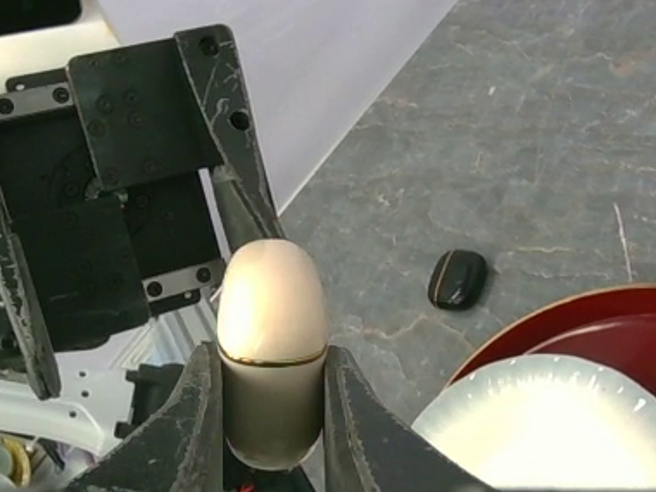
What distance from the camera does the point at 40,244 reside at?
0.226 m

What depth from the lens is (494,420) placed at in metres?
0.458

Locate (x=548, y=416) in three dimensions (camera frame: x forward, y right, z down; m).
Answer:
(0.438, 0.141, 0.110)

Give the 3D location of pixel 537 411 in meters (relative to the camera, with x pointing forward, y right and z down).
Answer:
(0.442, 0.136, 0.108)

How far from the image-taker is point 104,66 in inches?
9.33

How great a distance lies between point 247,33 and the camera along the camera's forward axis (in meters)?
0.767

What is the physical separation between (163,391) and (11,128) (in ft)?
1.147

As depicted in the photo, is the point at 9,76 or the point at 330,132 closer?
the point at 9,76

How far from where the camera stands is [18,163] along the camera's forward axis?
9.04 inches

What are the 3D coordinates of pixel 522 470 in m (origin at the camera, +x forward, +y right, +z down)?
(0.443, 0.127, 0.147)

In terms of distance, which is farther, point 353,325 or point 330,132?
point 330,132

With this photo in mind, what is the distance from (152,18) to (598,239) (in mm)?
497

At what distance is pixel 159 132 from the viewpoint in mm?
241

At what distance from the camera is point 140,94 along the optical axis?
0.240 meters

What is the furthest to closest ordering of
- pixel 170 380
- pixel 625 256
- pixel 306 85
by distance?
pixel 306 85
pixel 170 380
pixel 625 256

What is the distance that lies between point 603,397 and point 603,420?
0.014 metres

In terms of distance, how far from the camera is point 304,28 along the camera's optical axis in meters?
0.795

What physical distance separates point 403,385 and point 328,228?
8.81 inches

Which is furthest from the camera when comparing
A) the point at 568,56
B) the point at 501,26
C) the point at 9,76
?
the point at 501,26

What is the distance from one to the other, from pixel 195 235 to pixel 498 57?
1.701 feet

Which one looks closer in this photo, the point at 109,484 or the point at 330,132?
the point at 109,484

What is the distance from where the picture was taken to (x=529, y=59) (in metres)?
0.658

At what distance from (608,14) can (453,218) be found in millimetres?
227
